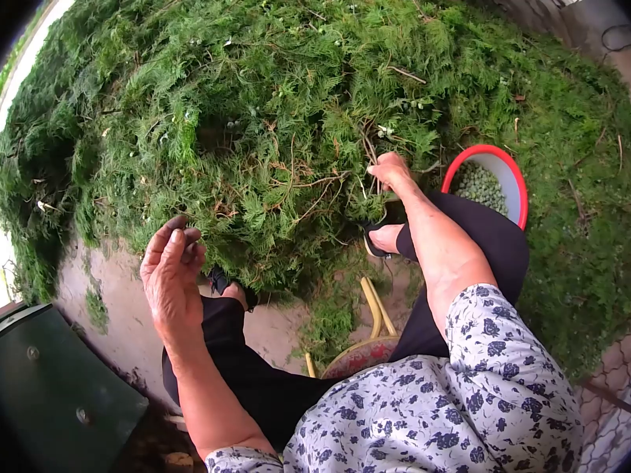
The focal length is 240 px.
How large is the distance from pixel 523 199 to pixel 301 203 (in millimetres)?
721

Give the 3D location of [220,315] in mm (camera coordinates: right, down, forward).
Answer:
(-187, 154, 432)

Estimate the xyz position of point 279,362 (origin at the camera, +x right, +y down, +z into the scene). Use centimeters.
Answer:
(-12.8, 43.7, 75.4)

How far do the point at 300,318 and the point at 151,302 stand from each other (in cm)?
57.4

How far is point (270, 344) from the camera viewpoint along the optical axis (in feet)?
2.44

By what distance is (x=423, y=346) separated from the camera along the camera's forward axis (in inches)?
13.66

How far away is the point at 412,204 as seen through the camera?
14.37 inches

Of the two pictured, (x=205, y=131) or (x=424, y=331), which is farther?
(x=205, y=131)

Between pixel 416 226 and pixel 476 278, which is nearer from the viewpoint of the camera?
pixel 476 278

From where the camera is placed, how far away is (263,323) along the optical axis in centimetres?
73.2

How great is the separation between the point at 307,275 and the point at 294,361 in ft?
1.06

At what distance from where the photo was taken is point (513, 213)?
2.069ft

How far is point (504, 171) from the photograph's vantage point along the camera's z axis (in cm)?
61.4

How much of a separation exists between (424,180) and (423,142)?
10.8cm

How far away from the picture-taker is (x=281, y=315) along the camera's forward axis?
72.8 centimetres

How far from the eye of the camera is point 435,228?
314 mm

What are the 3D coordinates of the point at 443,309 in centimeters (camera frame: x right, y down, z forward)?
(15.5, 9.0, 25.6)

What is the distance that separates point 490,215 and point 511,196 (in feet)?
1.75

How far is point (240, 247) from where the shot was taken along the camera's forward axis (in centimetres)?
57.5

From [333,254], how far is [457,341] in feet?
1.61

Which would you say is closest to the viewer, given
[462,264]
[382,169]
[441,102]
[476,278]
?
[476,278]

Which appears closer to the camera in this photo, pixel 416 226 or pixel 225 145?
pixel 416 226

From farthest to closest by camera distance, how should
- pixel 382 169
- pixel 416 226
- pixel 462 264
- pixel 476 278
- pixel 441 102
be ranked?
pixel 441 102 > pixel 382 169 > pixel 416 226 > pixel 462 264 > pixel 476 278
